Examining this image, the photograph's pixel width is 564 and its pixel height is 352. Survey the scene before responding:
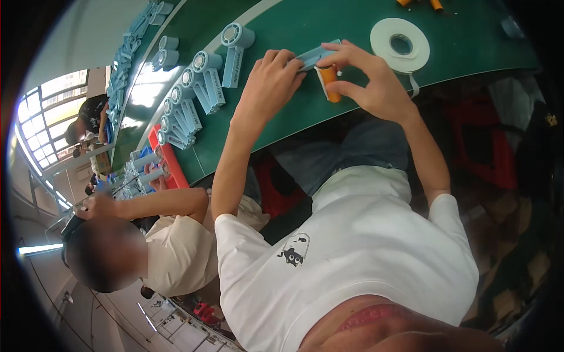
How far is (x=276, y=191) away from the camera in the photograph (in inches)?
34.59

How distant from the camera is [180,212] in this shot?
16.08 inches

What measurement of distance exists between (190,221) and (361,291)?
422 millimetres

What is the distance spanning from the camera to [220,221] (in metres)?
0.347

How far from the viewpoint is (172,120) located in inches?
17.76

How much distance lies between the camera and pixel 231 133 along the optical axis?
0.277 m

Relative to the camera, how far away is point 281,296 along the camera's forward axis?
21.8 centimetres

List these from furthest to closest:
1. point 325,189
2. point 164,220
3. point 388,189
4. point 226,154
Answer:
1. point 164,220
2. point 325,189
3. point 388,189
4. point 226,154

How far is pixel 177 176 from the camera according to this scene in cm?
55.8

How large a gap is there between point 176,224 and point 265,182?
53.7 centimetres

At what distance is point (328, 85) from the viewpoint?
0.225 metres

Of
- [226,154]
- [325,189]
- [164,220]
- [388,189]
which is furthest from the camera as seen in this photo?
[164,220]

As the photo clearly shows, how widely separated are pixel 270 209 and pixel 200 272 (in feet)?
1.532

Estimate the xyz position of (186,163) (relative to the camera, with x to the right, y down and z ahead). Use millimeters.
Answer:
(-354, -52, 555)

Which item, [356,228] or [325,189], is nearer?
[356,228]

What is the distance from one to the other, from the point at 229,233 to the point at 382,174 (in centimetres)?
43.4

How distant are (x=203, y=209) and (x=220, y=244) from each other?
7.96 inches

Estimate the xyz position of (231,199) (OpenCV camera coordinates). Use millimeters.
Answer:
(-113, 42, 350)

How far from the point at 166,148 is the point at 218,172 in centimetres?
38.4

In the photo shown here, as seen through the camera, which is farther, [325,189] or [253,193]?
[253,193]

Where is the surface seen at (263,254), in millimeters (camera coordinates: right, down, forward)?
(-45, 141, 311)

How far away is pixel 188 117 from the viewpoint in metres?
0.422

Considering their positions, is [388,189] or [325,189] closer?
[388,189]
